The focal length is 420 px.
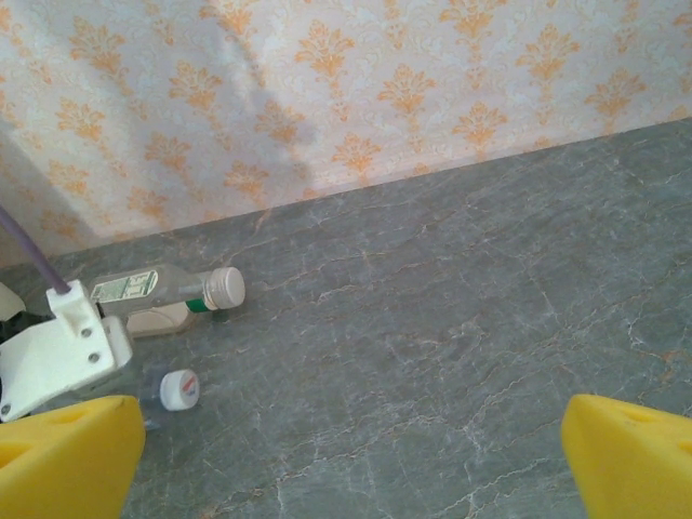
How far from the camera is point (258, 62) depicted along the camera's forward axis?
0.42 metres

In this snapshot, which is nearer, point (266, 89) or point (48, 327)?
point (48, 327)

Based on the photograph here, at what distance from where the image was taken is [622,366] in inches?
11.94

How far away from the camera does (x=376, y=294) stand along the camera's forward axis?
1.326ft

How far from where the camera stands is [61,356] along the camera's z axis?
261 mm

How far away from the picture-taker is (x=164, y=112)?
1.512 ft

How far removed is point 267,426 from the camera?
347 millimetres

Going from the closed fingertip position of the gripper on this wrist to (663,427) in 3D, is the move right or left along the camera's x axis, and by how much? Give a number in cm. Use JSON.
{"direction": "right", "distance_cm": 5.5}

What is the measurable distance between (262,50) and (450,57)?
0.19 m

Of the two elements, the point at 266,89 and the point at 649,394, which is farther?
the point at 266,89

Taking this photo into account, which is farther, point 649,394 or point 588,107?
point 588,107

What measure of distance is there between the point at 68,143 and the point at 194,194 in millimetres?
148

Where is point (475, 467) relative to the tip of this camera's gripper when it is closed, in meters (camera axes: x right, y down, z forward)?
(0.085, 0.110, 0.194)

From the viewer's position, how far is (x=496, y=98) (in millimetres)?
450

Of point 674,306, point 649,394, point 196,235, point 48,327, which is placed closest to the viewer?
point 48,327

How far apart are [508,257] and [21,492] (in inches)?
15.13

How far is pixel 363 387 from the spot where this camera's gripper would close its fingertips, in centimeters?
26.4

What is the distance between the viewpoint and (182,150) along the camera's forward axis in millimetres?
497

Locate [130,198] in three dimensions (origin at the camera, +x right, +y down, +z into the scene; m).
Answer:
(-0.288, -0.075, 0.549)

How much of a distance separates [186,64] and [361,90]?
179mm

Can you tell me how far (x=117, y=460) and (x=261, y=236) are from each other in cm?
43.0

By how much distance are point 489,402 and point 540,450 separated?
0.146 ft

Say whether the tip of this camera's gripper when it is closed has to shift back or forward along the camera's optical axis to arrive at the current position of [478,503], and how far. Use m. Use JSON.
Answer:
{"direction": "forward", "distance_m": 0.180}

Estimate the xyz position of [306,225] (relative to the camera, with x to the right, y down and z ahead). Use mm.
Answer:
(-51, -36, 496)

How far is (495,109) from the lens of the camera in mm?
459

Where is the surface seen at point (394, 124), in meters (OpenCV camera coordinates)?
(0.049, -0.147, 0.474)

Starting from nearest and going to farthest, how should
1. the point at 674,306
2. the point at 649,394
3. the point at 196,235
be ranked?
the point at 649,394 → the point at 674,306 → the point at 196,235
